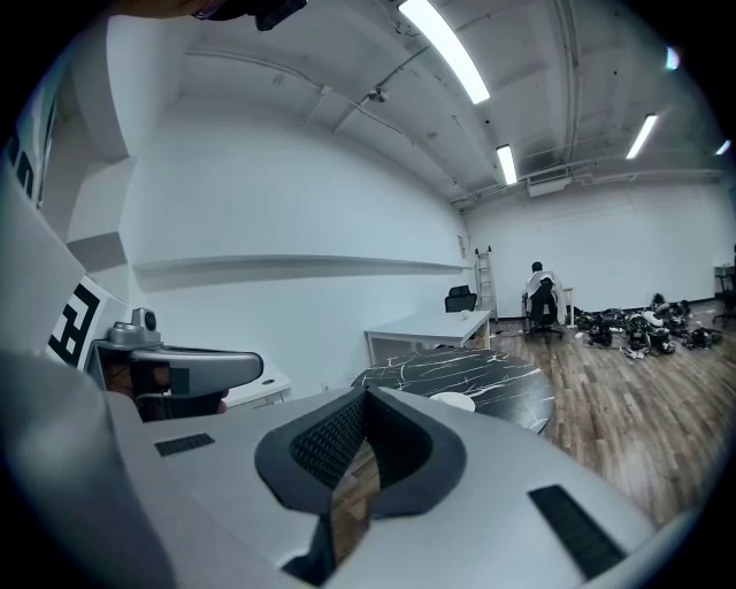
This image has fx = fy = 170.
> Check whether the distance from the camera to the point at (228, 169) is below 7 feet. Return a boolean.
True
> Estimate how far from the lens the point at (290, 152) is.
In this image, the depth of the point at (290, 152) is roughly 4 feet.
> Compare the point at (506, 199) with the point at (339, 360): which one is closer to the camera?
Between the point at (506, 199) and the point at (339, 360), the one that comes first in depth is the point at (339, 360).
> Guess how far the point at (484, 273) is from the lens.
The camera is separated from the point at (484, 273) by 13 feet.
